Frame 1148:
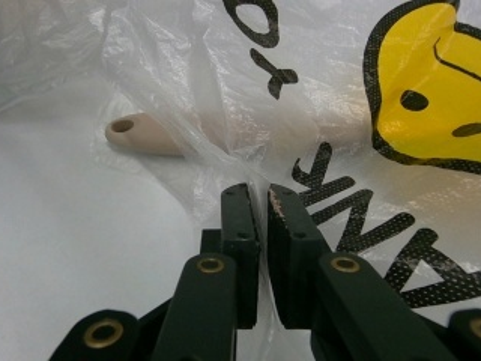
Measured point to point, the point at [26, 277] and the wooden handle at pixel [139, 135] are 82 mm apart.
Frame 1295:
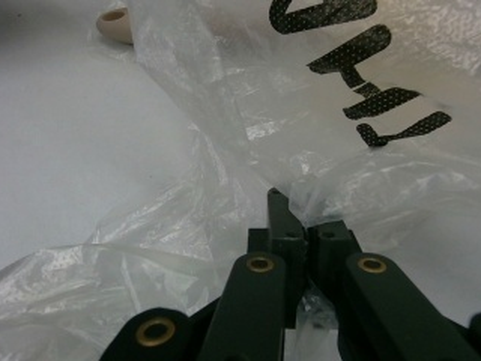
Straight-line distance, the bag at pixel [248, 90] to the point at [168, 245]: 79 mm.
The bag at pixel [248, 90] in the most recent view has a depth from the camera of 146 mm.
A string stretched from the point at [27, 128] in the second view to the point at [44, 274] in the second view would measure 91 mm.
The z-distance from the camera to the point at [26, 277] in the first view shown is 140 mm.
